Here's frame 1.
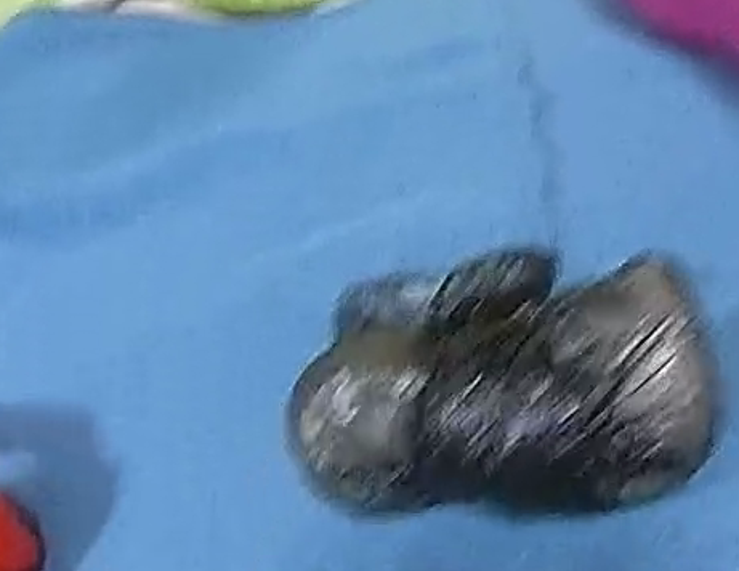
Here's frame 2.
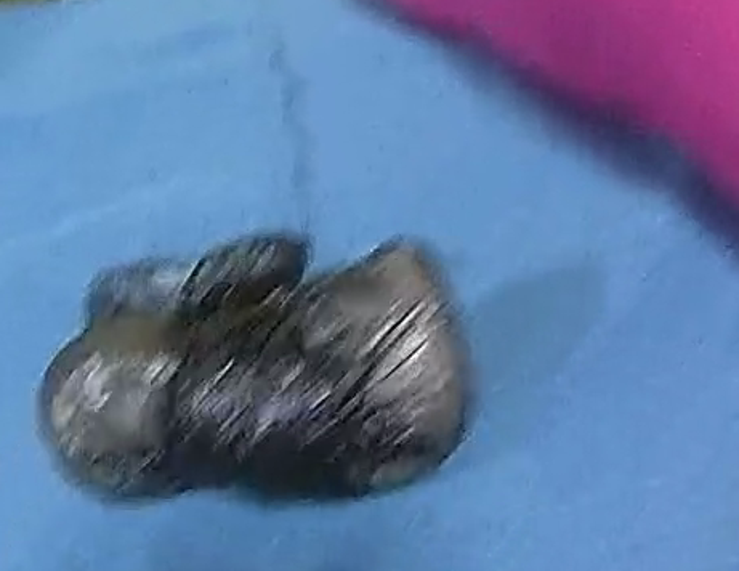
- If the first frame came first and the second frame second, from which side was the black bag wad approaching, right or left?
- Right.
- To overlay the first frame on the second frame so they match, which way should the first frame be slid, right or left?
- Left.
